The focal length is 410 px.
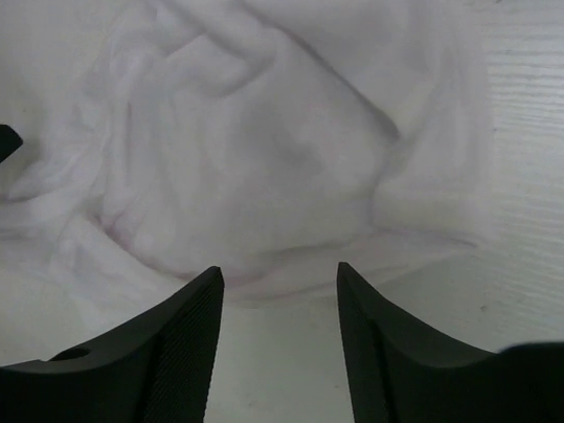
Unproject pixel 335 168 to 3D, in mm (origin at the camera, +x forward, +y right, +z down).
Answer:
(177, 23, -19)

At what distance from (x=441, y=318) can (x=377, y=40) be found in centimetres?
11.5

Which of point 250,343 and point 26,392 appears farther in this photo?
point 250,343

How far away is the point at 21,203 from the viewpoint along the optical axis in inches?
10.31

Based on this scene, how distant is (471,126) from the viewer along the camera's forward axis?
0.154 metres

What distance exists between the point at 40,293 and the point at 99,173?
0.095 meters

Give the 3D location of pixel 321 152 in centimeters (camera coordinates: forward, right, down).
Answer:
(17.9, 1.7, -2.6)

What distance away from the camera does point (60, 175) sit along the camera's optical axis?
245 millimetres

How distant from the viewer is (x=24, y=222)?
262mm

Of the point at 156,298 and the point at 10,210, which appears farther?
the point at 10,210

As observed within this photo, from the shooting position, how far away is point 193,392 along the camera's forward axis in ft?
0.340

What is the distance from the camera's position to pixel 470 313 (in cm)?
15.9

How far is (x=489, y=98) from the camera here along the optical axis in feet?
0.494

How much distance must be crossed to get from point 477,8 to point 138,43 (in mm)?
159

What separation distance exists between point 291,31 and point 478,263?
124mm

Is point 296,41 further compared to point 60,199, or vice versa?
point 60,199

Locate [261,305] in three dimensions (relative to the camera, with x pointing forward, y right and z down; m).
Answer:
(0.197, -0.010, 0.045)

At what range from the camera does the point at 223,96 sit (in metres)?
0.196

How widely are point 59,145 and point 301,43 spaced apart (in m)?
0.157

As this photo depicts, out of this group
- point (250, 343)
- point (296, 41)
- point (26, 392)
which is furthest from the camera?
point (250, 343)

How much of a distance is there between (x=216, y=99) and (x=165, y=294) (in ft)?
0.341

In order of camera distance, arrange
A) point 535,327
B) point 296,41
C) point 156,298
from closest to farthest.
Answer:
point 535,327, point 296,41, point 156,298

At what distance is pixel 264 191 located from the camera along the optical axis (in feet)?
0.628
